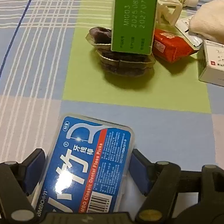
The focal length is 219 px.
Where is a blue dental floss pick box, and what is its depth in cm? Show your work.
Position in the image: (89, 163)
Edges: (47, 160), (122, 181)
Apparent size = √((122 − 47)² + (181 − 160)²) = 78 px
Real size ≈ 5.0 cm
Distance = focal length × real size / apparent size = 219 × 5.0 / 78 = 14.0 cm
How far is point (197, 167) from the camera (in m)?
0.172
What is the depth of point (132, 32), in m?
0.151
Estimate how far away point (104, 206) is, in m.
0.122
